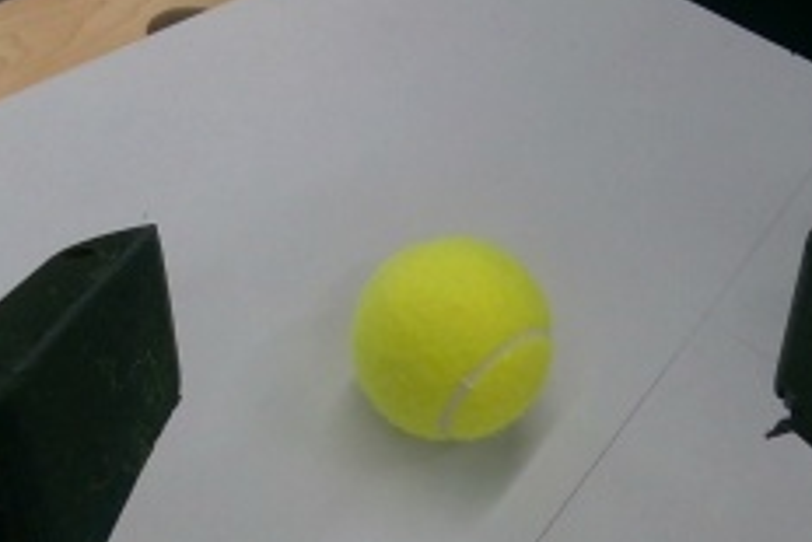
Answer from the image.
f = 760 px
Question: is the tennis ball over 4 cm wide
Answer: Yep.

